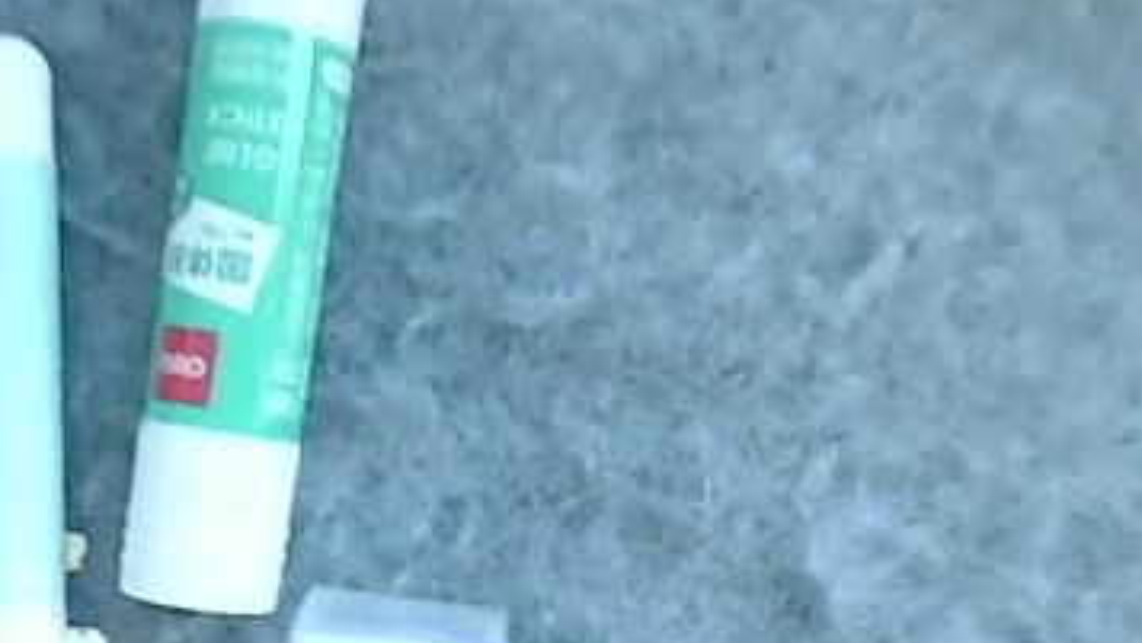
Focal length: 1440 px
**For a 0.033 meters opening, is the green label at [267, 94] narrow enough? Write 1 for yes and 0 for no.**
1

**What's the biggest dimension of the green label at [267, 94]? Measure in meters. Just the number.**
0.047

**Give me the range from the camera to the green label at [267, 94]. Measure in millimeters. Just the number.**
167

